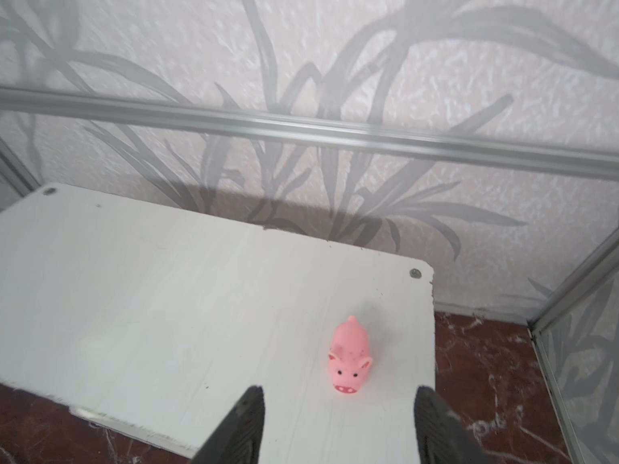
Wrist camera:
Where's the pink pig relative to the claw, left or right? right
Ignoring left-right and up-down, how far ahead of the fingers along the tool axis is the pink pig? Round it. ~8 centimetres
